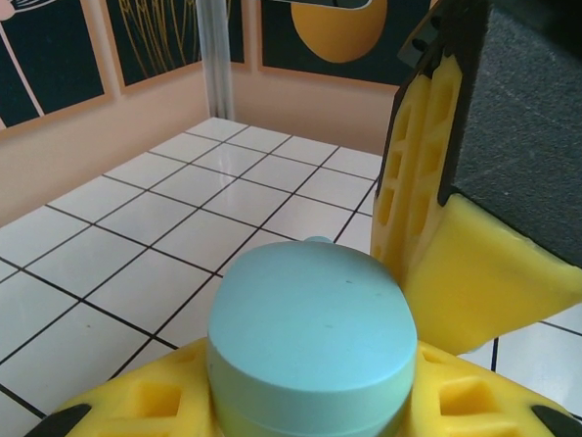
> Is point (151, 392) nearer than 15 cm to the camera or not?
yes
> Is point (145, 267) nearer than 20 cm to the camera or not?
no
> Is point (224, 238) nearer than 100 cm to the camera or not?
yes
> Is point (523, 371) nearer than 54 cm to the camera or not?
yes
